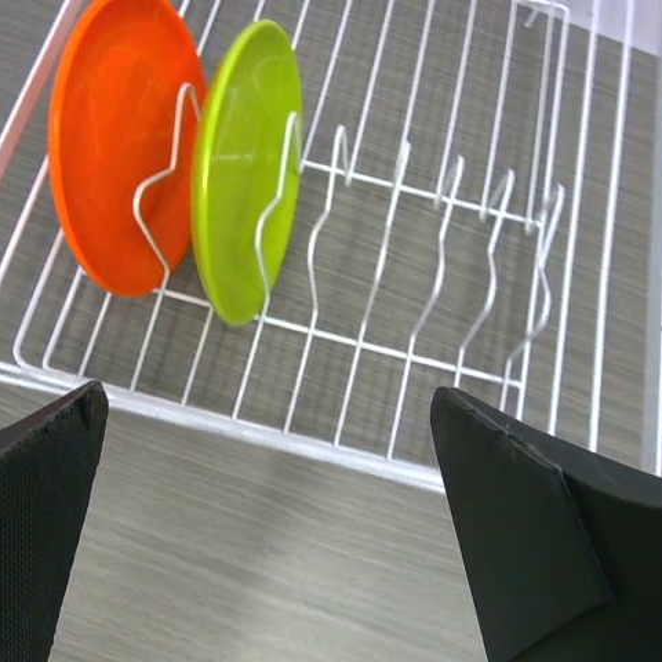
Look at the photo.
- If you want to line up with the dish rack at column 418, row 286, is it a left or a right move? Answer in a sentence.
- That's right.
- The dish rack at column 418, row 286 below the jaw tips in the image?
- No.
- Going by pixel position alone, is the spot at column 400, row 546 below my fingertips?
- Yes.
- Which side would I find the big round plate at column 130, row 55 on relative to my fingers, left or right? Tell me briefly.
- My answer: left.
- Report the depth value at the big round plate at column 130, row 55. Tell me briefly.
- 25.3 cm.
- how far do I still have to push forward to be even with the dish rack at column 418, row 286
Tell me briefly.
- 17.0 cm in the pointing direction.
